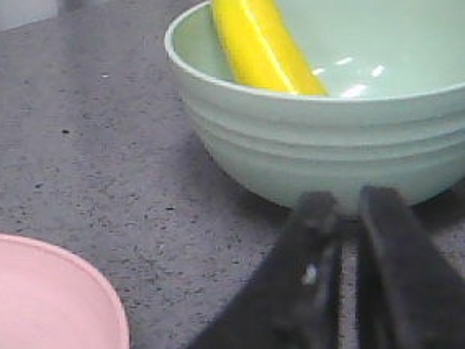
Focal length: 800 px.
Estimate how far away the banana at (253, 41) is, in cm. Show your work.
Real size ~ 3.6 cm
Opposite edges: (228, 56), (283, 24)
Size in the image = sqrt((283 - 228)**2 + (56 - 24)**2) = 64 px
Depth = focal length * real size / size in the image = 800 * 3.6 / 64 = 45.0 cm
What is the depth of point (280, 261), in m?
0.089
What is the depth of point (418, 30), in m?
0.521
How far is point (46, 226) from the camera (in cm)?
42.8
